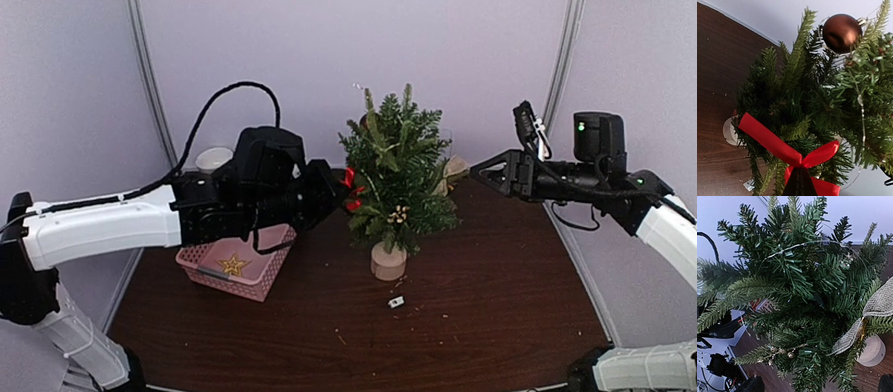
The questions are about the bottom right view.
Getting the TCP in line with the burlap bow at (x=879, y=309) takes 2.2 inches to the right and 0.5 inches up.
The remaining forward travel before the fingers are even with the burlap bow at (x=879, y=309) is 3.0 inches.
